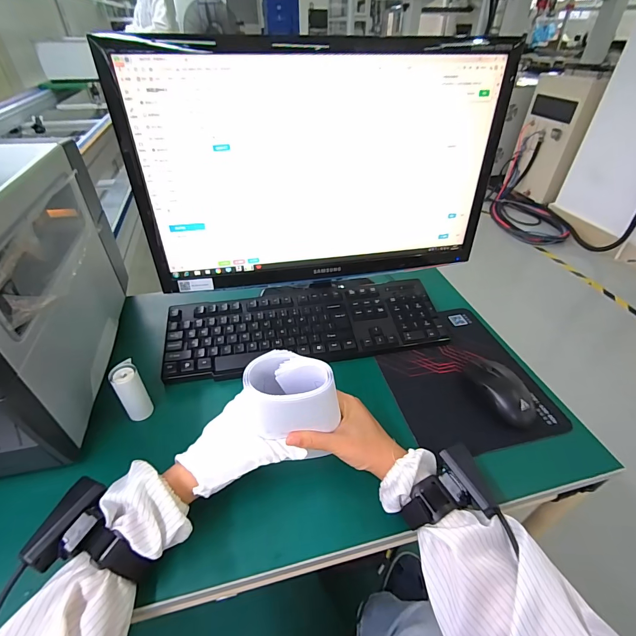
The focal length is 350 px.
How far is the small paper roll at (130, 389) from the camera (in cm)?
46.4
